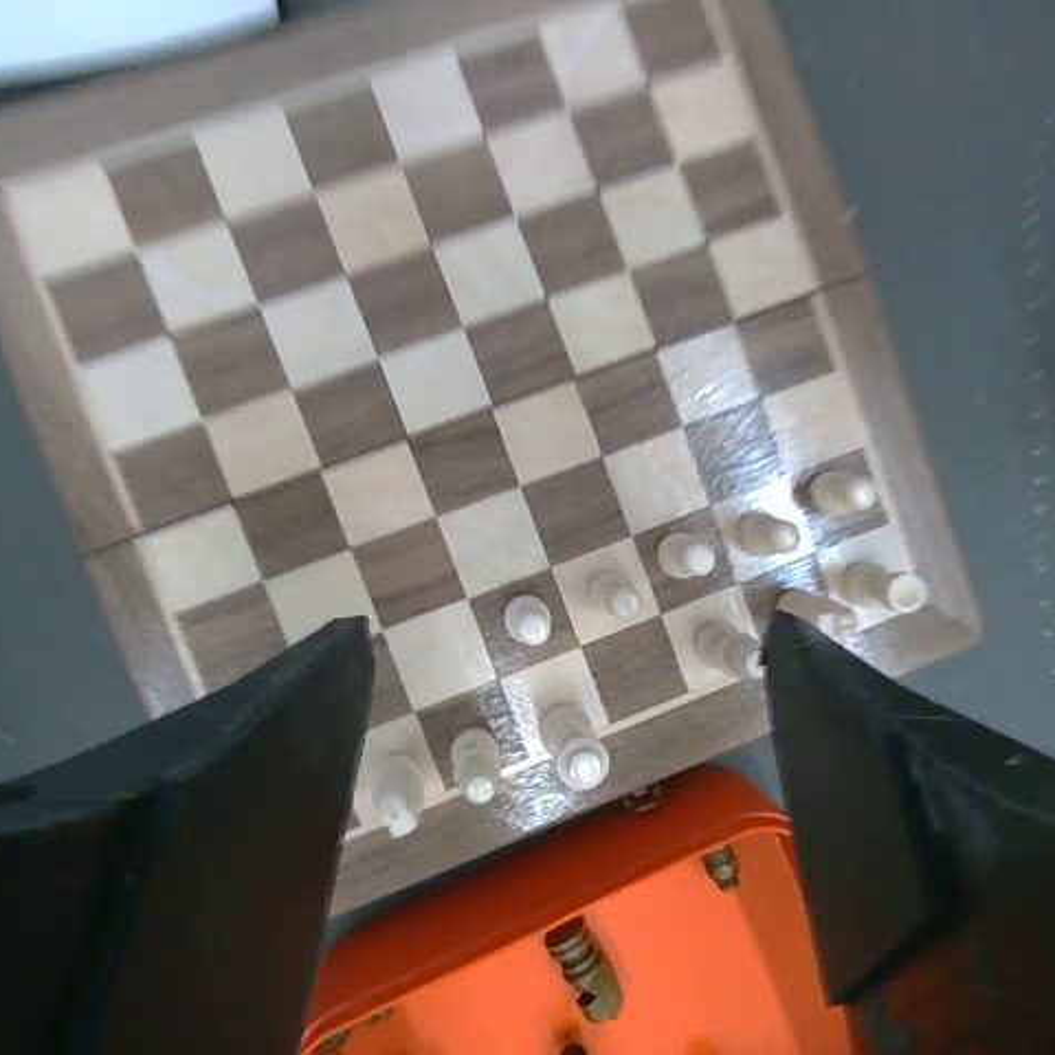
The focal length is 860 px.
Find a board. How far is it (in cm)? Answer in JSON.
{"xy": [398, 313], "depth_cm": 29.0}
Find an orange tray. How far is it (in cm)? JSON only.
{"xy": [671, 950], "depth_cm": 32.8}
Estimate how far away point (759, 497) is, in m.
0.31
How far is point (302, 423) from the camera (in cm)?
28.7
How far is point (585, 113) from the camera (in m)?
0.30
